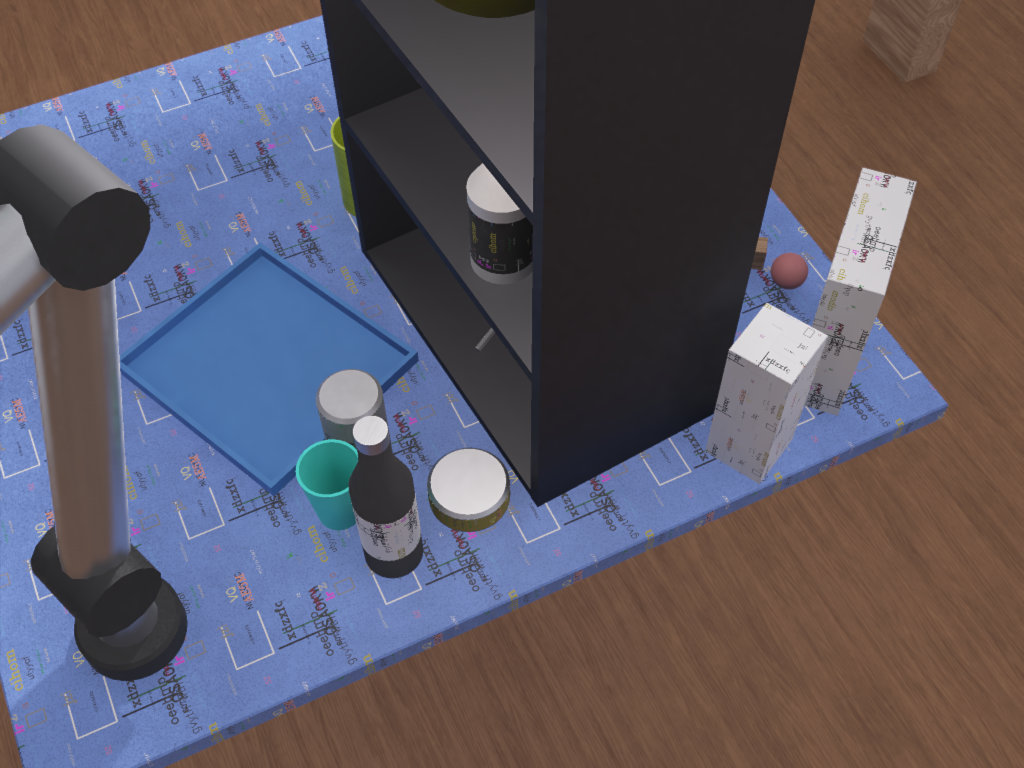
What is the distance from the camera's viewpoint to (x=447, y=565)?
1234 millimetres

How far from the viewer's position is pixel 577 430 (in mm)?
1189

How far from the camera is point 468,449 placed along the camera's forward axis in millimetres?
1270

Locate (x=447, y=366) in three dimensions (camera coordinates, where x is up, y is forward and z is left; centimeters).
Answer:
(1.9, 135.5, 7.1)

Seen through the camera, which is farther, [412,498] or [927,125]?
[927,125]

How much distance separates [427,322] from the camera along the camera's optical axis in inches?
54.72

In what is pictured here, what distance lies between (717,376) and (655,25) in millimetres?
524

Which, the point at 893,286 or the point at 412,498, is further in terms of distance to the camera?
the point at 893,286

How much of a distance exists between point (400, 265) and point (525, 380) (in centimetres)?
22.0

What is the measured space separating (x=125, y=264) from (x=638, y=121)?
372mm

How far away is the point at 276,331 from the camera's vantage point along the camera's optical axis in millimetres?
1399

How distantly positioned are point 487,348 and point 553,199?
1.601 ft

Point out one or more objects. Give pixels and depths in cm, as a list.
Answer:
- can [468, 489]: 124.3 cm
- box [857, 282]: 116.5 cm

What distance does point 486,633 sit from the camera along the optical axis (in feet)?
6.29

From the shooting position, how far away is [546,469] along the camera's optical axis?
3.989 ft

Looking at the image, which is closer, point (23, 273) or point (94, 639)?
point (23, 273)

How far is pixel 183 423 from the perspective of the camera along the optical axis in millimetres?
1330

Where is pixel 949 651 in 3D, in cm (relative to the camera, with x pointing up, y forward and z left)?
(-41.4, 189.4, -67.8)
